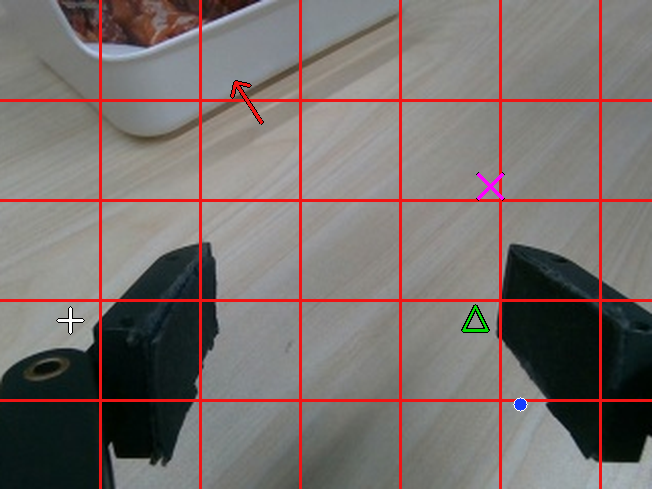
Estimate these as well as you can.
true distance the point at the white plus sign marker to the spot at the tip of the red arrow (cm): 13.5
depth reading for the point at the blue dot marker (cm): 15.2
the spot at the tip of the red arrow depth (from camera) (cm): 22.3
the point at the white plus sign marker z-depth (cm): 16.3
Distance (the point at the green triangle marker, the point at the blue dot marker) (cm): 3.3
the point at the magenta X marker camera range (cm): 21.1
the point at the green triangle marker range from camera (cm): 17.0
